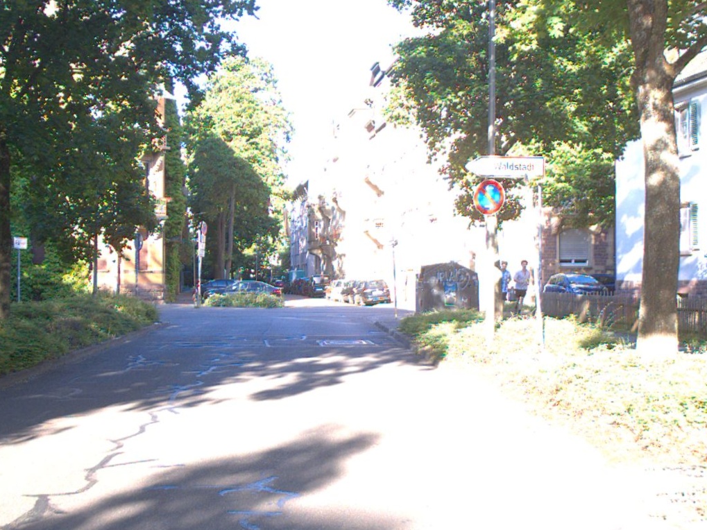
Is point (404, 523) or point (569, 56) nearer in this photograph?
point (404, 523)

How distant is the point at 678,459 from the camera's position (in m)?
9.49

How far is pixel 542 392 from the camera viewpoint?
1377 cm

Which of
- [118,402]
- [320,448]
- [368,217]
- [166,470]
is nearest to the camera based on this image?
[166,470]

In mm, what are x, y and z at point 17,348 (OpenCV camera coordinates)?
(-5362, 1275, 17744)

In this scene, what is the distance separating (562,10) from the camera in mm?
13162

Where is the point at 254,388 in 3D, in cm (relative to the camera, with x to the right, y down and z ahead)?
(-139, 166, 1573)

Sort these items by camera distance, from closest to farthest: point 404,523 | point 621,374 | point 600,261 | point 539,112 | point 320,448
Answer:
point 404,523 < point 320,448 < point 621,374 < point 539,112 < point 600,261

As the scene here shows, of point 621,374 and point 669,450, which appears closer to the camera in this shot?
point 669,450

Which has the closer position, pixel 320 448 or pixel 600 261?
pixel 320 448

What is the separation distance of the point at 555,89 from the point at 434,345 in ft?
18.2

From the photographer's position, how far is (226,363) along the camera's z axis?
20541 mm

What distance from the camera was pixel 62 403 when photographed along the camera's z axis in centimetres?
1441

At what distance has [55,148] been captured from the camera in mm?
22005

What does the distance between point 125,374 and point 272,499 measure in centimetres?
1101

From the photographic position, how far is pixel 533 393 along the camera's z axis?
14.1m

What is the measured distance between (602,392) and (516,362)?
4.98 m

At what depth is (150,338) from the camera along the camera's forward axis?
2894cm

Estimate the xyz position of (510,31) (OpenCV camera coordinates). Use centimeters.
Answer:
(185, -262, 1329)

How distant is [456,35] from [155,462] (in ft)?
51.6

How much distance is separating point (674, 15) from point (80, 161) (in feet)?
42.0

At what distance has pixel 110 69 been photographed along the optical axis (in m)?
21.5

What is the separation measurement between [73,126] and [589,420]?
1465 centimetres
